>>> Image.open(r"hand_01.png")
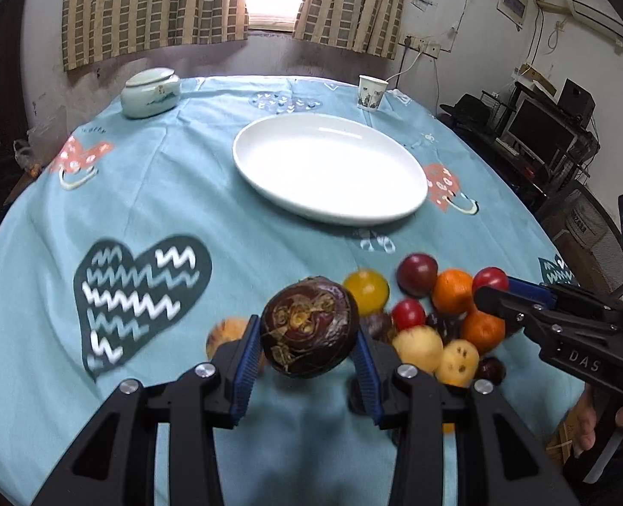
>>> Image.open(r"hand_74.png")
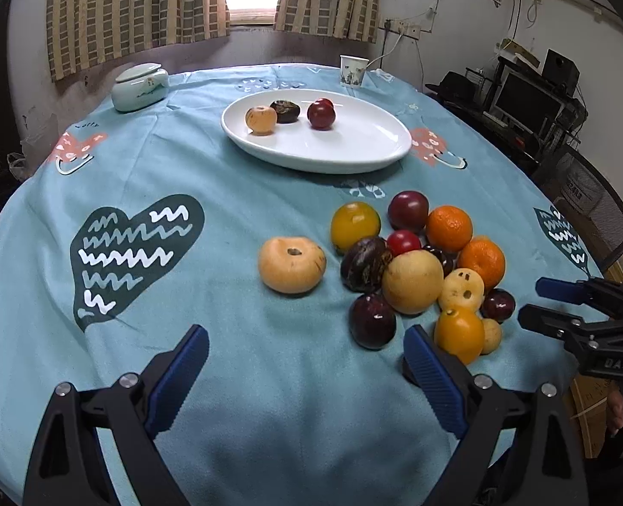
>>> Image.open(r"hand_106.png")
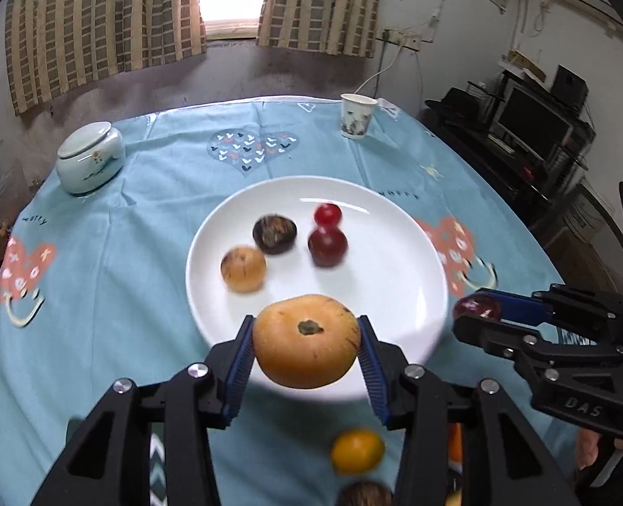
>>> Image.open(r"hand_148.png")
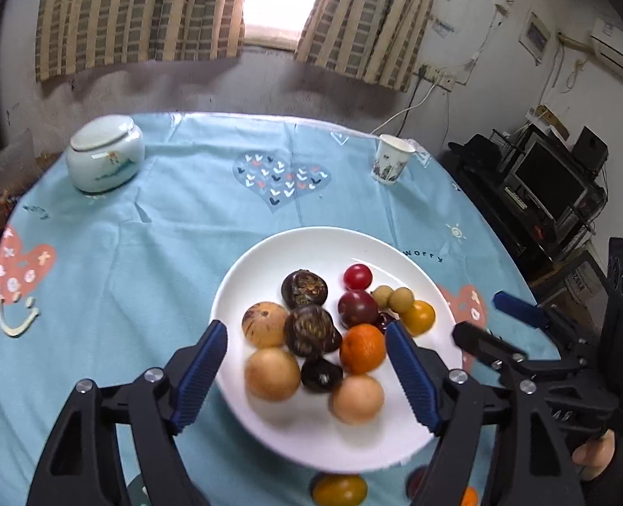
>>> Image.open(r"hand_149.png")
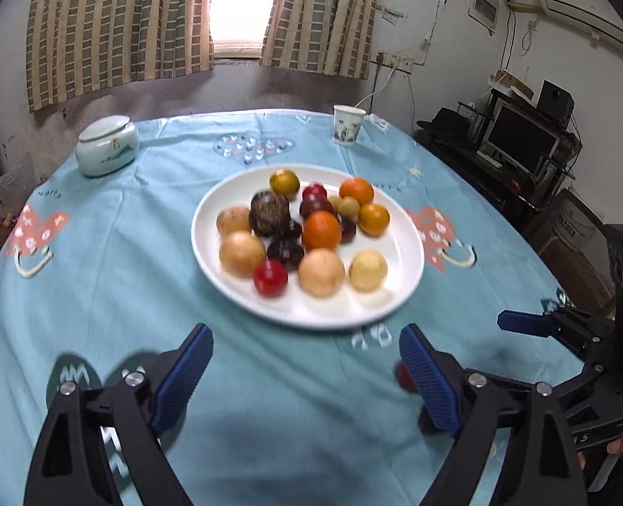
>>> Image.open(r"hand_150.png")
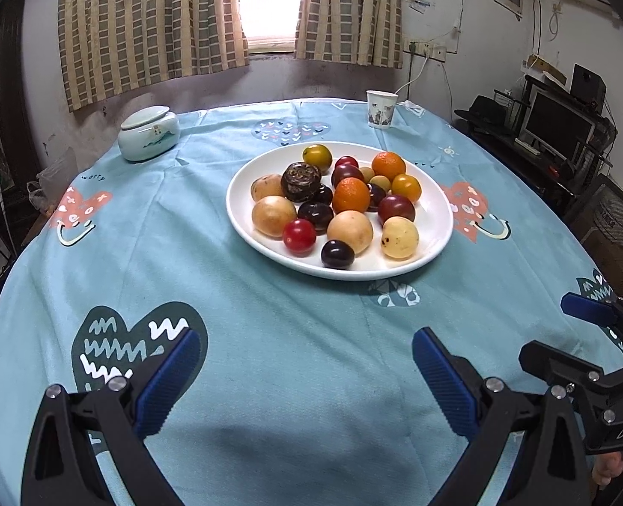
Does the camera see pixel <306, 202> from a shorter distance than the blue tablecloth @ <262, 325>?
No.
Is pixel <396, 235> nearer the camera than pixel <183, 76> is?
Yes.
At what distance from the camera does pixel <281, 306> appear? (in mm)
Approximately 213 mm.
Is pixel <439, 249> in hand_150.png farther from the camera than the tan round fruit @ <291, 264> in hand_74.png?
Yes.
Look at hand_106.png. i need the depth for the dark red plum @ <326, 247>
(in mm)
Approximately 252 mm.
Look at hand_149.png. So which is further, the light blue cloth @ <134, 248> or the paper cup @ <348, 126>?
The paper cup.
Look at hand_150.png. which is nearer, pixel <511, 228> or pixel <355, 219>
Pixel <355, 219>.
